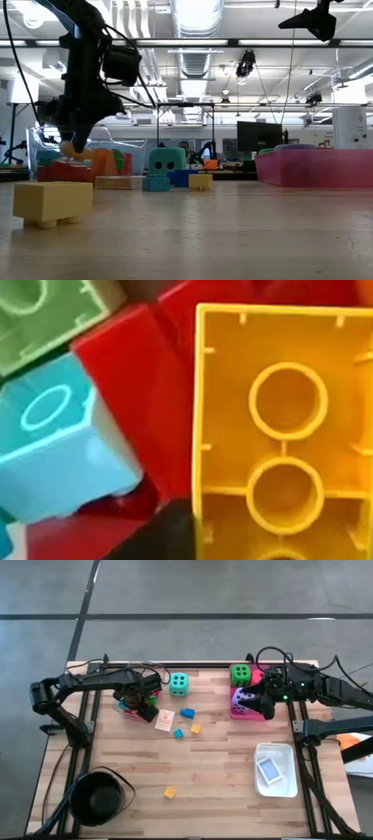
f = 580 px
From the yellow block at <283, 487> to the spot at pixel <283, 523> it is 0.007 m.
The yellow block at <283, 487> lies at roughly 0.099 m from the camera.
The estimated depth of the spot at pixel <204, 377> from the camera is 0.098 m.
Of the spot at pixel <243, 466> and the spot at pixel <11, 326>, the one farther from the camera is the spot at pixel <11, 326>.
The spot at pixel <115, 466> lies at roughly 0.122 m from the camera.
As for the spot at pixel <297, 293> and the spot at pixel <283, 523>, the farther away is the spot at pixel <297, 293>.
